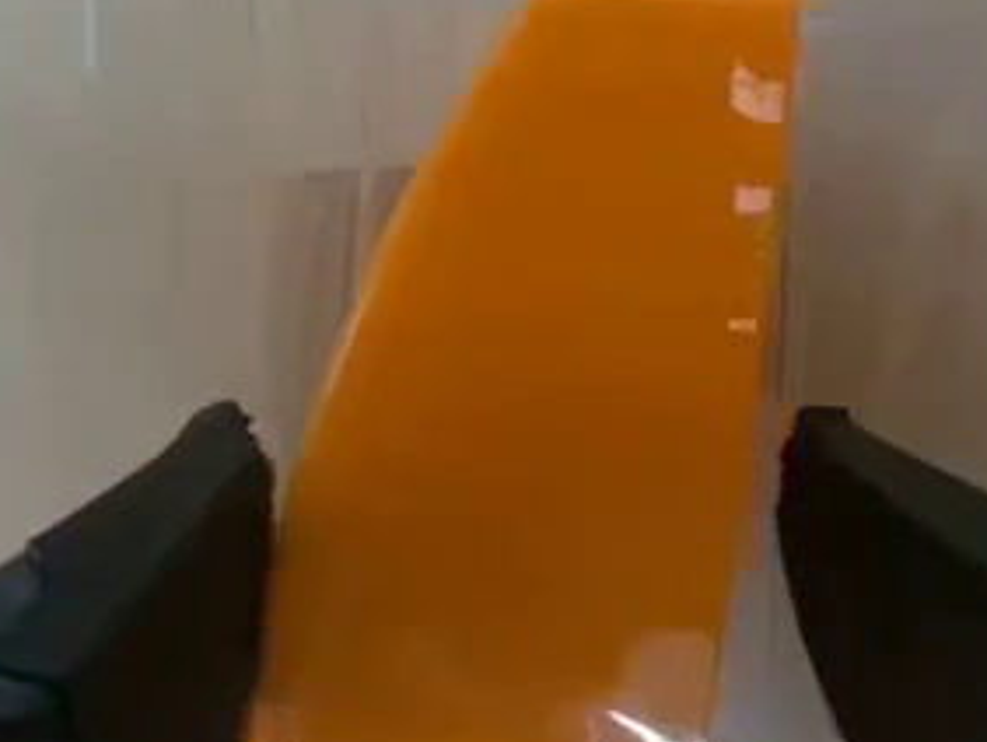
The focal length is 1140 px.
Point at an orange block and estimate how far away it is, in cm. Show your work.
Position in the image: (561, 285)
Edges: (322, 398), (755, 481)
Apparent size = √((755 - 322)² + (481 - 398)²) = 441 px
True size ≈ 3.4 cm
Depth = focal length × true size / apparent size = 1140 × 3.4 / 441 = 8.8 cm
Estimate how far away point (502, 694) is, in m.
0.090
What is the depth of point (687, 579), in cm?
8.8
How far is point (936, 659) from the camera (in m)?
0.077
